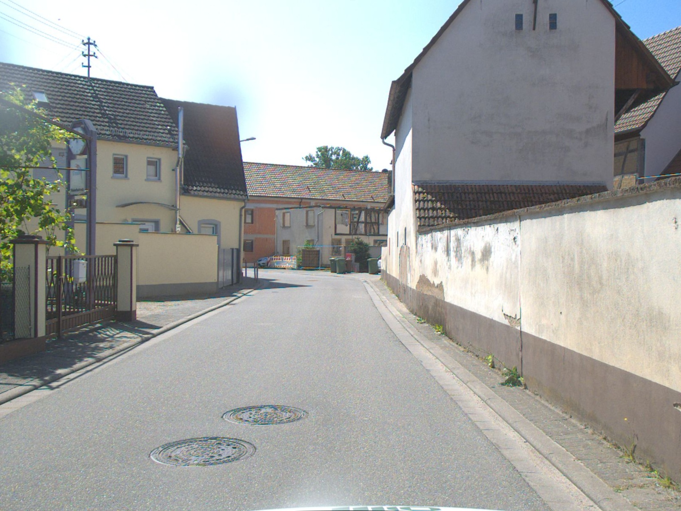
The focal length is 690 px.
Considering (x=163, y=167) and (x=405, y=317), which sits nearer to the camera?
(x=405, y=317)

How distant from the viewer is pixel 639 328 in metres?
4.97

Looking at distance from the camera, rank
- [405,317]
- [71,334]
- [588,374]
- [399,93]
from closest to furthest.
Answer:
1. [588,374]
2. [71,334]
3. [405,317]
4. [399,93]

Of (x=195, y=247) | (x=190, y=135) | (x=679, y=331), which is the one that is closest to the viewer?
(x=679, y=331)

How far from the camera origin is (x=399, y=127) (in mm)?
23245

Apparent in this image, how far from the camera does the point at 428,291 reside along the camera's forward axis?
48.9ft

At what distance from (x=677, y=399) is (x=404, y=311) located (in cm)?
1320

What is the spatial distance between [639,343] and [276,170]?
70957 millimetres

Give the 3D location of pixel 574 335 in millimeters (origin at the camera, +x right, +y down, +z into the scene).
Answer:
(2144, 696, 6260)

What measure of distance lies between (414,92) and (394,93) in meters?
1.07

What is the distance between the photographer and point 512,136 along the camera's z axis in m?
17.2

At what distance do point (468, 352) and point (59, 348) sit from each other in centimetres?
667

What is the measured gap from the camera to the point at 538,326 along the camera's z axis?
24.1 feet

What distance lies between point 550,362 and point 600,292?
152 cm

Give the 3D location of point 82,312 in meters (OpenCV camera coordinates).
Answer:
(-4.95, 1.04, 13.27)

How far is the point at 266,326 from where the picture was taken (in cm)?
1466

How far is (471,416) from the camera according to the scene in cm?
661

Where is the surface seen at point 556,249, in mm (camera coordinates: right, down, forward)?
(2126, -53, 6723)

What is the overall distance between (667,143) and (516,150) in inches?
563

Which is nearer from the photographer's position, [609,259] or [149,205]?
[609,259]

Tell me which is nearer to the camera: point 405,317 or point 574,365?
point 574,365

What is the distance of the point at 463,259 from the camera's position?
437 inches

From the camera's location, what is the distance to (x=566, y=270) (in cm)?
649
